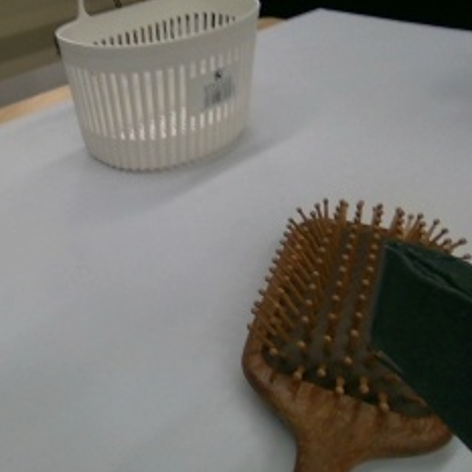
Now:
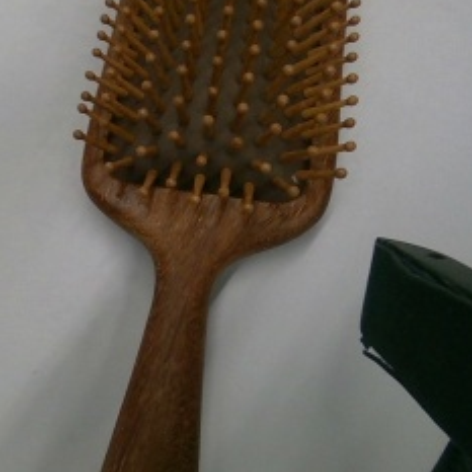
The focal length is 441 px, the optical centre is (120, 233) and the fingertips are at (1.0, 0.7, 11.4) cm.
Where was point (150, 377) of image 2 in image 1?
out of view
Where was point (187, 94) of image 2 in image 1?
[337, 315]
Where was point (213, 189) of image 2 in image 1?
[351, 391]
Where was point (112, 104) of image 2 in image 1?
[275, 313]
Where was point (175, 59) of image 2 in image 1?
[327, 293]
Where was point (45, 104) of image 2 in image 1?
[214, 309]
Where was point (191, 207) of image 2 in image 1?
[331, 402]
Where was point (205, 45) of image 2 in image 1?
[352, 287]
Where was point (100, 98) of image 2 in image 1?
[265, 306]
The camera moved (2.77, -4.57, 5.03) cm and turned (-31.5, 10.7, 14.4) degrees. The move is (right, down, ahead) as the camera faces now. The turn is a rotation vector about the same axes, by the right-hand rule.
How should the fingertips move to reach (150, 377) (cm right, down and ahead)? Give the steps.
In image 1: out of view, so can't triangulate
Estimated depth ≈ 12.5 cm
Right of the camera = (x − centre x) × depth / focal length = (150 − 120) × 12.5 / 441 = 0.9 cm
Down from the camera = (y − centre y) × depth / focal length = (377 − 233) × 12.5 / 441 = 4.1 cm
From the fingertips = (right, down, depth) − fingertips = (0.9, 4.1, 12.5) − (1.0, 0.7, 11.4) = (-0.1, 3.4, 1.1) cm
Would the fingertips close on that exact spot? no
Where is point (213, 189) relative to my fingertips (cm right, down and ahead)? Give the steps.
In image 1: (351, 391)
Lens distortion: small
With the camera's turn undone = (351, 391) rotated by (31.5, -10.7, -14.4) degrees = (252, 93)
Disparity in y = 93 − 189 = -96 px
Pixels from centre = 93 − 233 = -140 px
Depth = (focal length × move down − pixels from centre × move ahead) / disparity = (441 × (-4.57) − (-140) × 5.03) / (-96) = (-2015.37 − (-704.2)) / (-96) = -1311.17 / (-96) = 13.7 cm
Right of the camera = (x − centre x) × depth / focal length = (213 − 120) × 13.7 / 441 = 2.9 cm
Down from the camera = (y − centre y) × depth / focal length = (189 − 233) × 13.7 / 441 = -1.4 cm
From the fingertips = (right, down, depth) − fingertips = (2.9, -1.4, 13.7) − (1.0, 0.7, 11.4) = (1.9, -2.1, 2.3) cm
Would the fingertips close on that exact spot? no
